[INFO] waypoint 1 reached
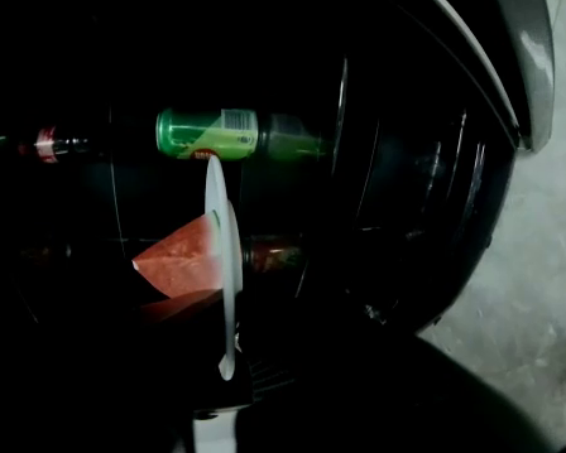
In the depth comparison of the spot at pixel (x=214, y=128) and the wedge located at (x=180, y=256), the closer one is the wedge located at (x=180, y=256).
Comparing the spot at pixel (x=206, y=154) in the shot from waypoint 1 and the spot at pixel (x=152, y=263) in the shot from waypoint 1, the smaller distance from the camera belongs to the spot at pixel (x=152, y=263) in the shot from waypoint 1.
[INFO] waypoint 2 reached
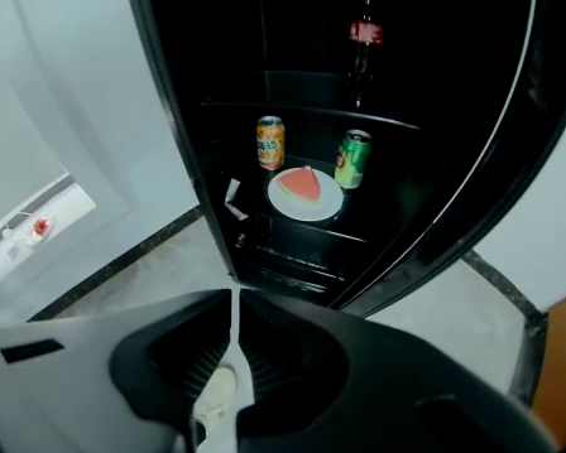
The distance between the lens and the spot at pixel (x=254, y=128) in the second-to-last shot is 16.9 cm.
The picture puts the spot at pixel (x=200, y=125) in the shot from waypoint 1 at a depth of 14.7 cm.
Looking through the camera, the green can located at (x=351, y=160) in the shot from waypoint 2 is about 37.2 cm away.
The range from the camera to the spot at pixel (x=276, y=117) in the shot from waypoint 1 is 17.9 cm.
